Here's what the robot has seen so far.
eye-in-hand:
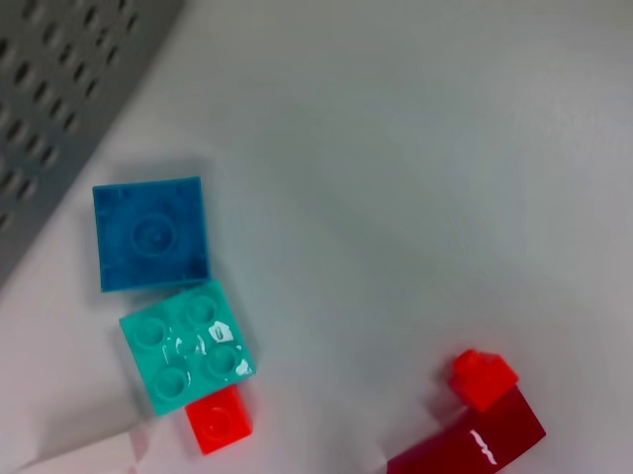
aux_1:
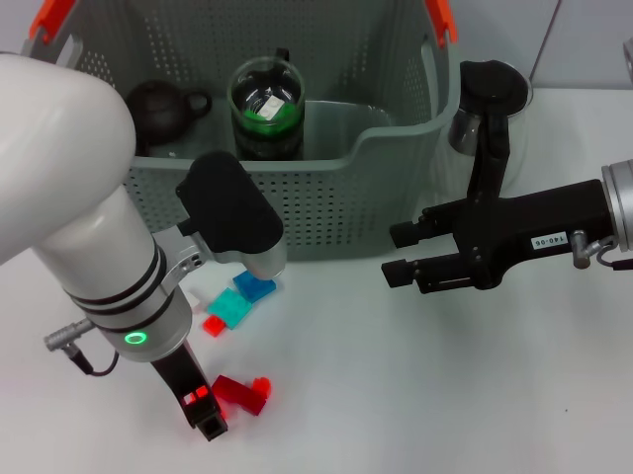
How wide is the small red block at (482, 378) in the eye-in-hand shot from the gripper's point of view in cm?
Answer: 1.8
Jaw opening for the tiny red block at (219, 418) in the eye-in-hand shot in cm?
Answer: 1.6
